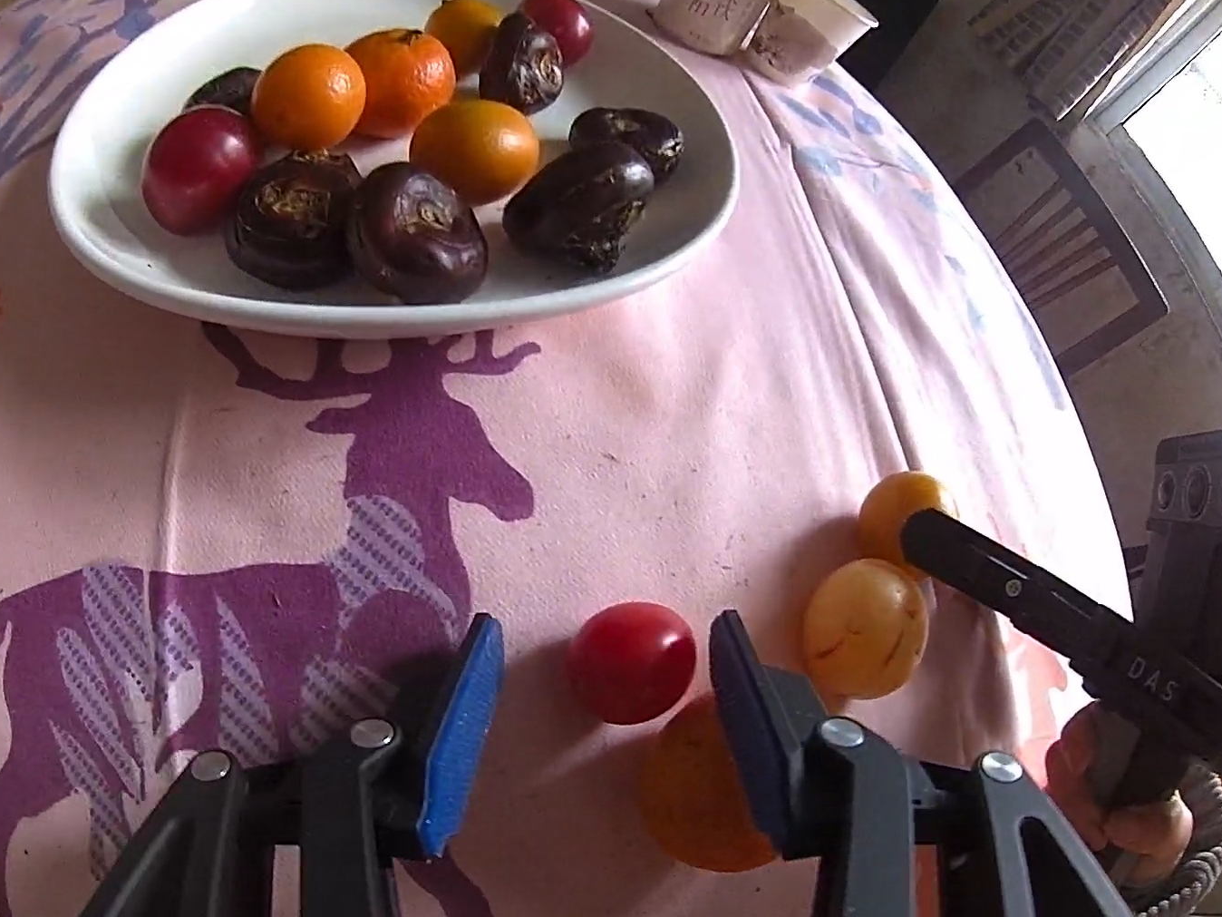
Question: If this scene were split into depth-ordered layers for compositing, would the layer for the paper cup sit above the layer for the red fruit at (635, 657)?
Answer: no

Question: Which of the orange fruit at (306, 100) or the red fruit at (635, 657) would a right-to-left scan of the image pass over second?
Answer: the orange fruit

Question: Reading the picture upward from its lower edge, which comes last, the red fruit at (635, 657) or the paper cup?
Answer: the paper cup

Question: To set a cup down as far from the orange fruit at (306, 100) as possible, which side of the image should it go on, right or left?
Answer: right

Question: Would `dist(the orange fruit at (306, 100)) > dist(the paper cup)` evaluate to true, with dist measured from the camera?
Answer: no

Question: Reading the photo as a north-up map, which of the paper cup or the red fruit at (635, 657) would you reach first when walking in from its northern edge?
Answer: the paper cup

